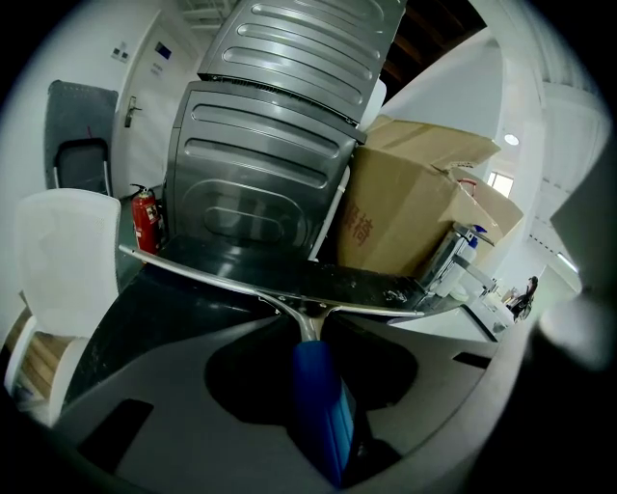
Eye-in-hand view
The spot at pixel (363, 123) is at a depth of 37.5 cm.
The camera is separated from the spot at pixel (303, 280) by 17.3 cm.
Seen from the camera, the spot at pixel (409, 234) lies at a depth of 30.0 cm.
The spot at pixel (379, 303) appears at a camera distance of 18.8 cm.
The depth of the spot at pixel (320, 242) exceeds that of the spot at pixel (202, 161) by 22.1 cm.
The camera is separated from the spot at pixel (361, 273) by 24.4 cm.
